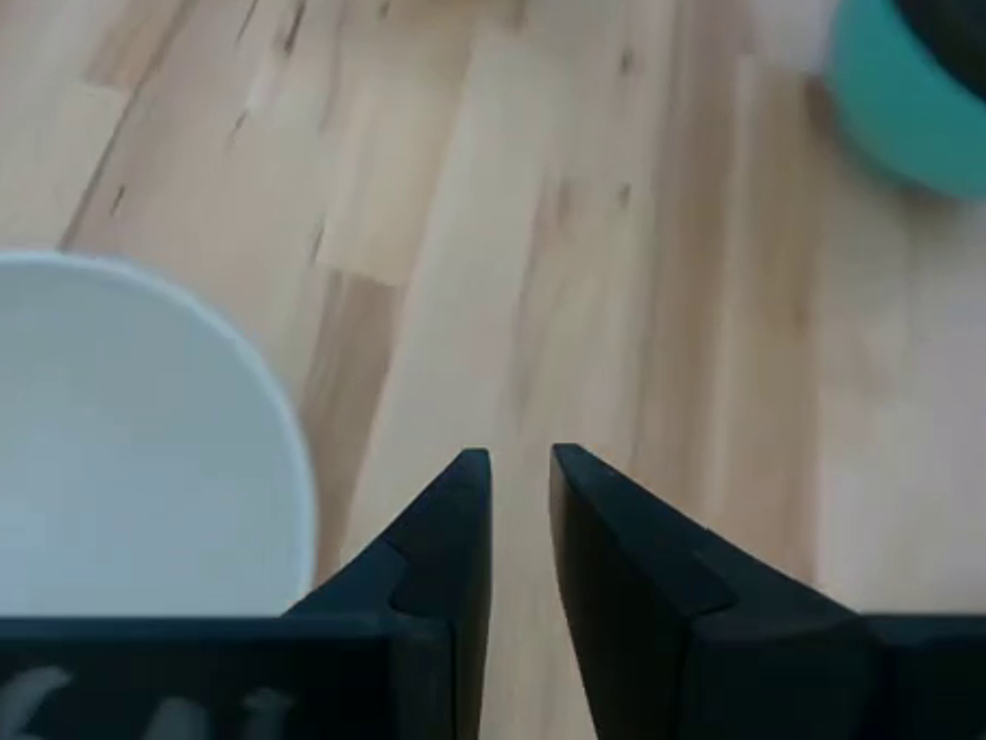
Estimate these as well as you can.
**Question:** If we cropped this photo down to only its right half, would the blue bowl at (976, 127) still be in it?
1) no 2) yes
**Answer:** 2) yes

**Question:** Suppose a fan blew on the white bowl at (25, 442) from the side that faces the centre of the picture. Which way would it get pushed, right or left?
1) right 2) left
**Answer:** 2) left

